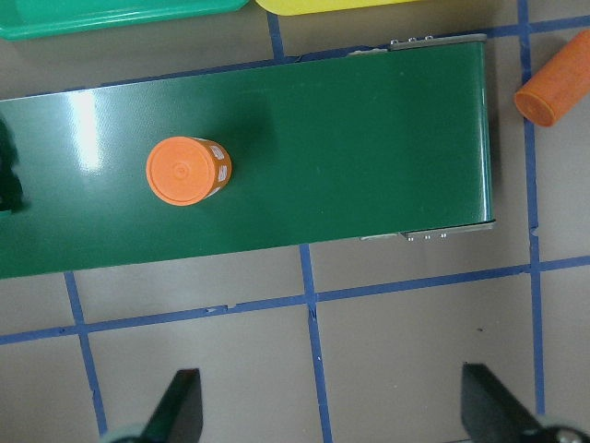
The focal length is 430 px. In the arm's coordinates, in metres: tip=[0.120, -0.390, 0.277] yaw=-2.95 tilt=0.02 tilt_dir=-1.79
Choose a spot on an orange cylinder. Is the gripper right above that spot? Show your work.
Orange cylinder: at (560, 85)
Where the gripper would land: (307, 250)
Error right in the picture ≈ 0.226 m
Error up in the picture ≈ 0.152 m
Picture right, in the arm's axes = (cos(yaw), sin(yaw)) = (cos(-2.95), sin(-2.95)) = (-0.982, -0.190)
Picture up, in the arm's axes = (-sin(yaw), cos(yaw)) = (0.190, -0.982)
Move = error right · picture right + error up · picture up = 0.226 · (-0.982, -0.190) + 0.152 · (0.190, -0.982) = (-0.193, -0.192) m
Goal = tip + move = (0.120, -0.390) + (-0.193, -0.192) = (-0.073, -0.582) m
Distance to move = √((-0.193)² + (-0.192)²) = 0.272 m
Lined up (within 0.02 m)? 0.272 ≥ 0.02, so no
